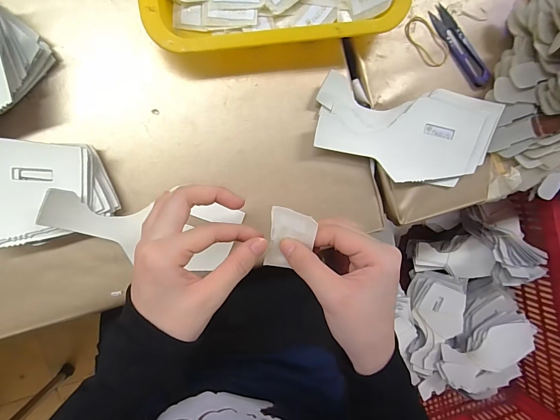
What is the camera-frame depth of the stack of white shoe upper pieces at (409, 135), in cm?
37.2
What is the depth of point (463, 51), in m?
0.375
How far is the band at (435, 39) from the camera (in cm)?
37.7
